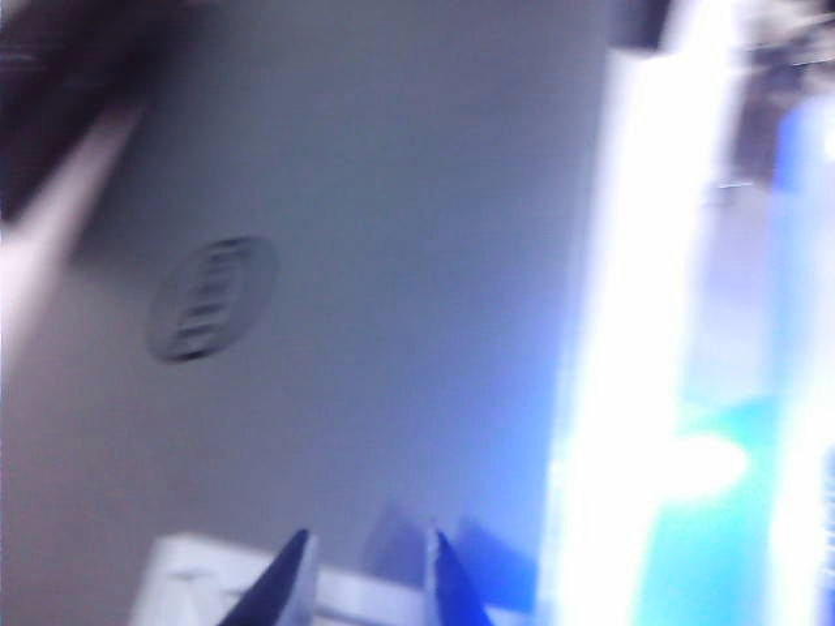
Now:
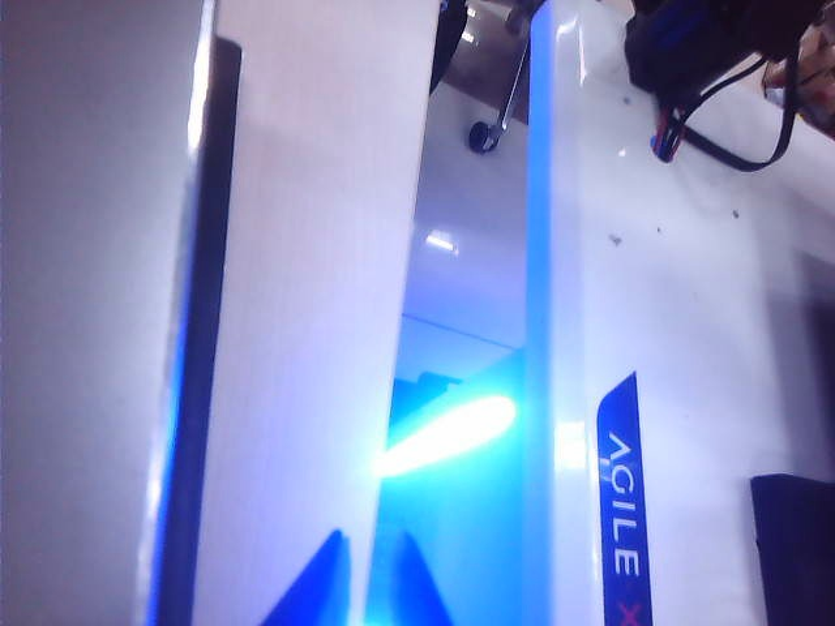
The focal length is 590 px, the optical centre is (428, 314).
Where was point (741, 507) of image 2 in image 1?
out of view
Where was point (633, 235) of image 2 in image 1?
out of view
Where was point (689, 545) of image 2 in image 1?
out of view
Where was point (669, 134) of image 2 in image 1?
out of view
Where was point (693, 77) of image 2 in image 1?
out of view
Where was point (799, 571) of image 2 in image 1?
out of view
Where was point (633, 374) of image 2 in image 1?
out of view
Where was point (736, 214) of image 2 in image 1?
out of view
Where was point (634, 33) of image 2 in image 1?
out of view
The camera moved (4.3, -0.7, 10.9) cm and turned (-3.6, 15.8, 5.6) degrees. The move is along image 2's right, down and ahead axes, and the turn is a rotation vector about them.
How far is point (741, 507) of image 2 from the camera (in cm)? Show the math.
Match in image 1: out of view, so can't triangulate
Estimated depth ≈ 30.2 cm
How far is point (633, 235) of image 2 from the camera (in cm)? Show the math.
Match in image 1: out of view, so can't triangulate
Estimated depth ≈ 33.2 cm
